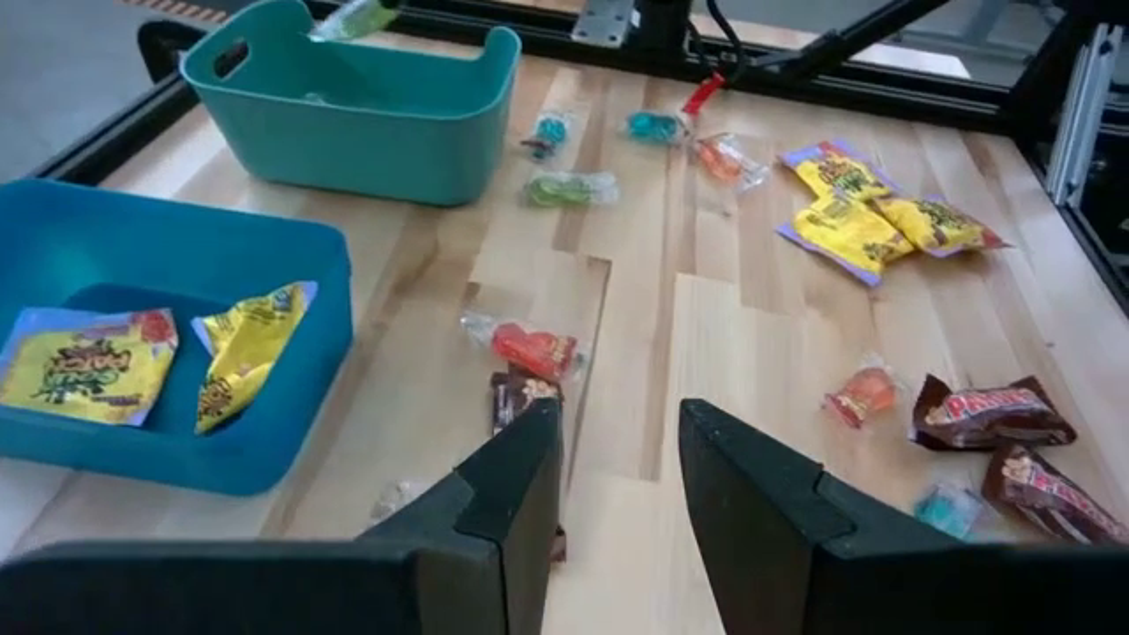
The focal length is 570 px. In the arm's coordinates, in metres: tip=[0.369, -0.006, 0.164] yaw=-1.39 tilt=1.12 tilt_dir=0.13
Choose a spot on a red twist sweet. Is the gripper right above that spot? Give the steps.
Red twist sweet: pixel (533, 348)
Where the gripper would land: below the image
Gap right in the image ≈ -0.014 m
Gap up in the image ≈ 0.149 m
Image right, in the arm's axes = (cos(yaw), sin(yaw)) = (cos(-1.39), sin(-1.39)) = (0.180, -0.984)
Image up, in the arm's axes = (-sin(yaw), cos(yaw)) = (0.984, 0.180)
Move = gap right · image right + gap up · image up = -0.014 · (0.180, -0.984) + 0.149 · (0.984, 0.180) = (0.144, 0.041) m
Goal = tip + move = (0.369, -0.006) + (0.144, 0.041) = (0.513, 0.035) m
Length of the move = √(0.144² + 0.041²) = 0.150 m
Lined up (within 0.02 m)? 0.150 ≥ 0.02, so no
